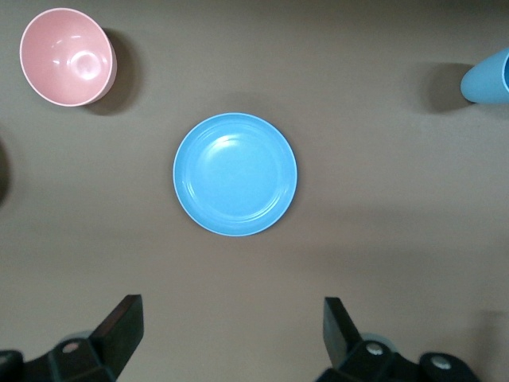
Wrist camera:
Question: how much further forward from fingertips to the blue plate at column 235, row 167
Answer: Approximately 35.4cm.

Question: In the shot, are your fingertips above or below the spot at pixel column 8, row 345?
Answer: The fingertips appear above the spot at pixel column 8, row 345 in the shot.

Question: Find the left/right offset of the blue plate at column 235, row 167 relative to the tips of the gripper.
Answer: Maybe 2.0cm to the left.

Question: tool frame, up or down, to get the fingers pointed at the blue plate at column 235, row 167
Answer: You'd move up.

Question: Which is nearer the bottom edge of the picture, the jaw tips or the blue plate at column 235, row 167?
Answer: The jaw tips are nearer the bottom of the picture than the blue plate at column 235, row 167.

